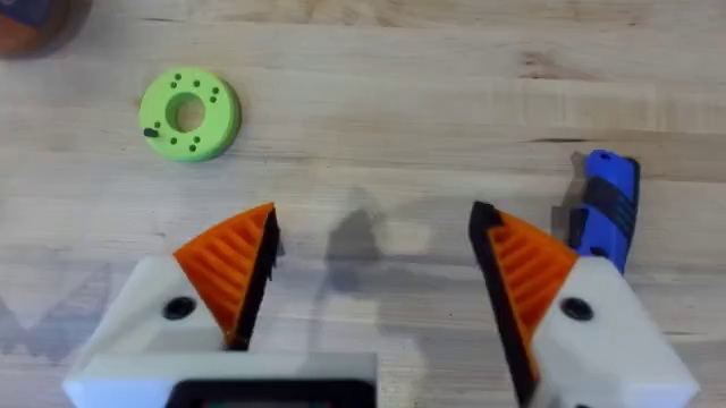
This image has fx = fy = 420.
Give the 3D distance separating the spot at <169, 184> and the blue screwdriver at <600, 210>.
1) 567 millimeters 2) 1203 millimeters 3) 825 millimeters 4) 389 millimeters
4) 389 millimeters
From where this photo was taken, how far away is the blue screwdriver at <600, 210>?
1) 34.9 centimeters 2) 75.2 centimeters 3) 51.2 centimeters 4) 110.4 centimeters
1) 34.9 centimeters
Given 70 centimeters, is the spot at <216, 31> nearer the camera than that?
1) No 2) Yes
2) Yes
